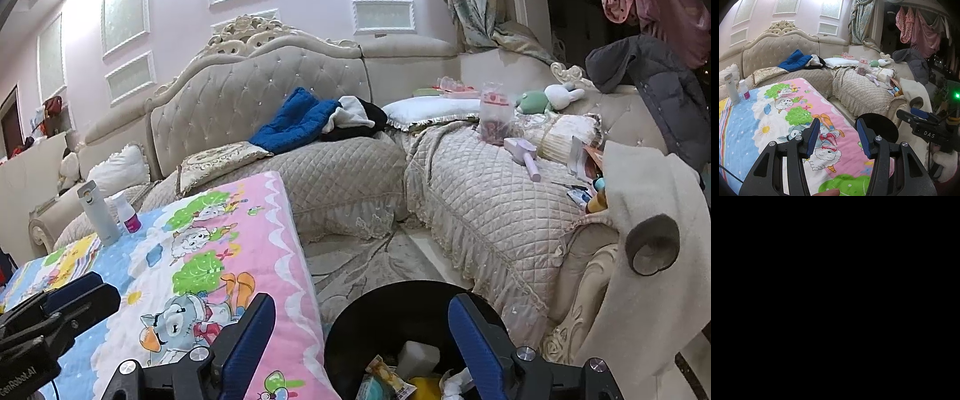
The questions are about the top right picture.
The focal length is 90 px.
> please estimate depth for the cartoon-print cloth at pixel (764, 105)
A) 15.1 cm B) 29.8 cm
B
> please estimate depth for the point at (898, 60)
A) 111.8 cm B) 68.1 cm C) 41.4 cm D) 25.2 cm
A
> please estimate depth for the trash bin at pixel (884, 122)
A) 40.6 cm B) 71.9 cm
A
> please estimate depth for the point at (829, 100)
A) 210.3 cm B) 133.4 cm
B
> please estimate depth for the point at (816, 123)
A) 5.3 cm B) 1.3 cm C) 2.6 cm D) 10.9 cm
D
